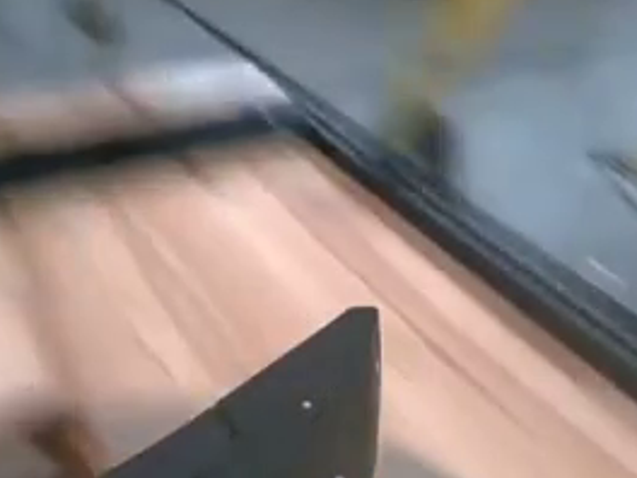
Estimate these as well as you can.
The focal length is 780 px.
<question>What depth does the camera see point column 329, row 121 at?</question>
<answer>66 cm</answer>
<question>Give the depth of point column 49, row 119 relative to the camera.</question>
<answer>67 cm</answer>
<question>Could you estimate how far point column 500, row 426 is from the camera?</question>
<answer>39 cm</answer>
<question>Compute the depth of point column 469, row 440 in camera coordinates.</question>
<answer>38 cm</answer>
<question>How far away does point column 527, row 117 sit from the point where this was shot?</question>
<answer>285 cm</answer>
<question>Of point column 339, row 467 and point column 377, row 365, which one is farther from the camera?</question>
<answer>point column 377, row 365</answer>
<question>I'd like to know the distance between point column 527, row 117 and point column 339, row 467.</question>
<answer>292 cm</answer>
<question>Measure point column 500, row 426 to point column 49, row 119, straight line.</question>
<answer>45 cm</answer>
